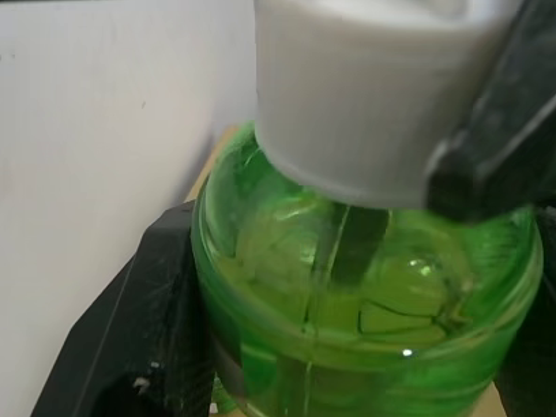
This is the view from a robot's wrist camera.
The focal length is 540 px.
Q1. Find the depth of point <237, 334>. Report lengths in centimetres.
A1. 6.4 centimetres

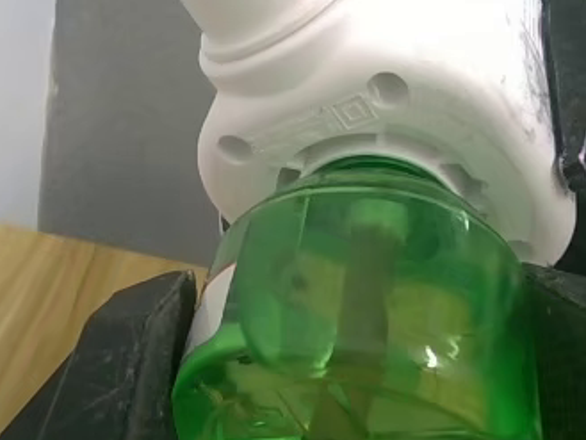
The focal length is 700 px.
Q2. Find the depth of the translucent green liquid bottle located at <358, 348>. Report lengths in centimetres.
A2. 7.3 centimetres

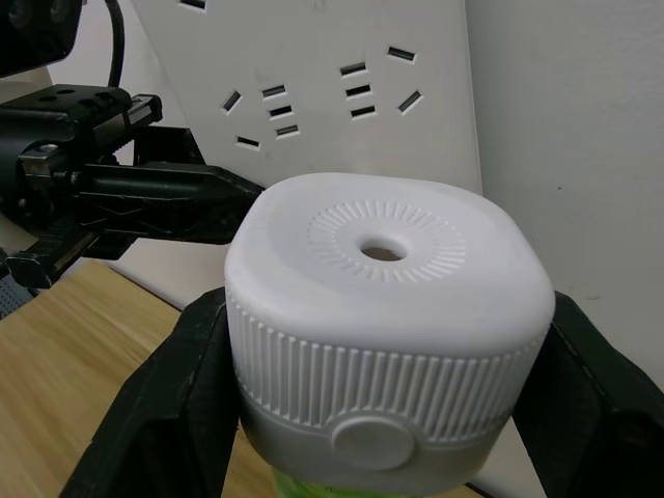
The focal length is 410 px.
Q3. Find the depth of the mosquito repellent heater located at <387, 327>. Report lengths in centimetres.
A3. 5.8 centimetres

